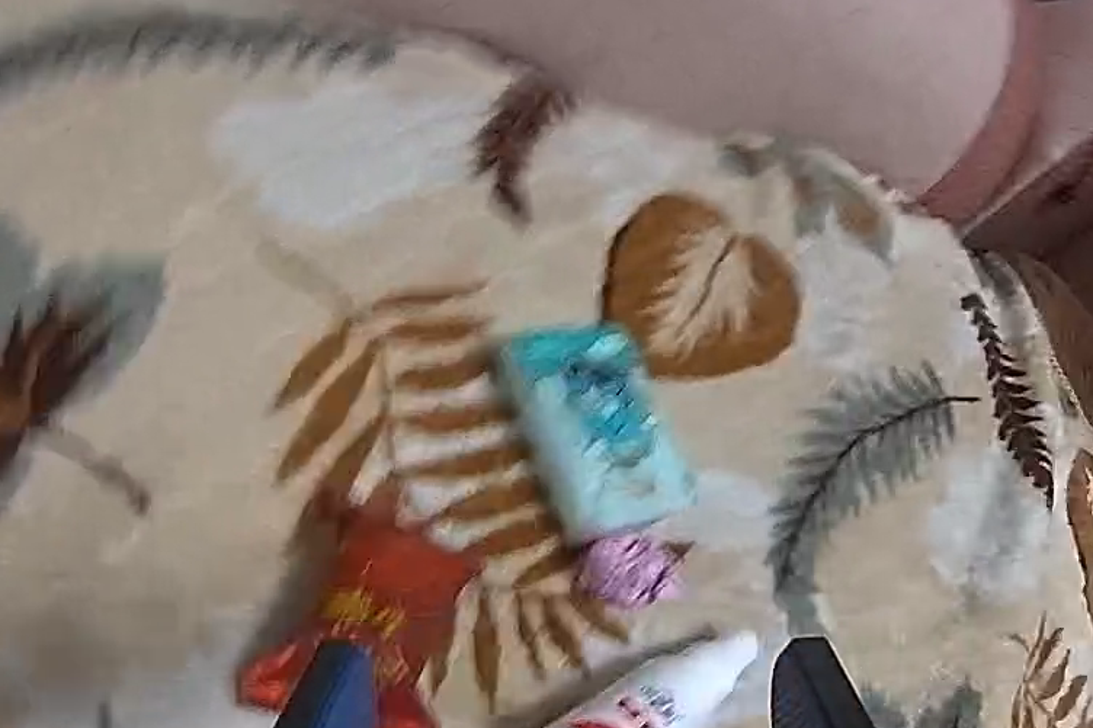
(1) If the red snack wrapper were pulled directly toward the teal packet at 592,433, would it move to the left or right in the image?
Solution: right
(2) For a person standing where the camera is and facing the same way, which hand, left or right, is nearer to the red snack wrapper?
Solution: left
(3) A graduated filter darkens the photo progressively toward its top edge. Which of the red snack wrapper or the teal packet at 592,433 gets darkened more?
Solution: the teal packet
